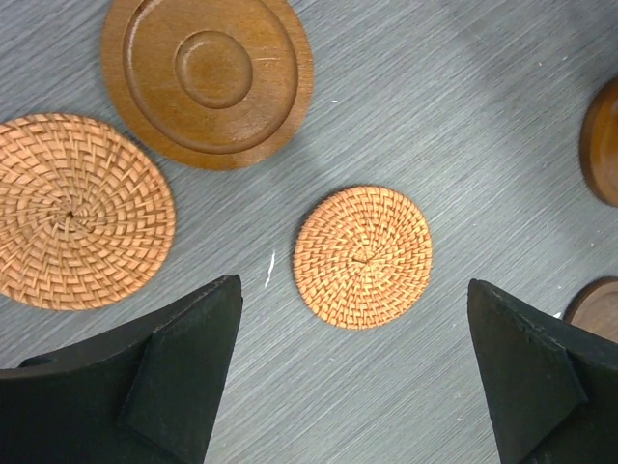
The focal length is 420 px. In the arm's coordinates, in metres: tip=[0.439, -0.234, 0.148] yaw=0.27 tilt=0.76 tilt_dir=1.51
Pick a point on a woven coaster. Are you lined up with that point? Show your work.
Woven coaster: pixel (63, 208)
Going straight down, the gripper lands at: (299, 233)
Error right in the image ≈ -0.127 m
Error up in the image ≈ 0.020 m
Image right, in the arm's axes = (cos(yaw), sin(yaw)) = (cos(0.27), sin(0.27)) = (0.964, 0.267)
Image up, in the arm's axes = (-sin(yaw), cos(yaw)) = (-0.267, 0.964)
Move = error right × image right + error up × image up = -0.127 × (0.964, 0.267) + 0.020 × (-0.267, 0.964) = (-0.128, -0.015) m
Target = tip + move = (0.439, -0.234) + (-0.128, -0.015) = (0.311, -0.249) m
Distance to move = √((-0.128)² + (-0.015)²) = 0.129 m
Lined up (within 0.02 m)? 0.129 ≥ 0.02, so no
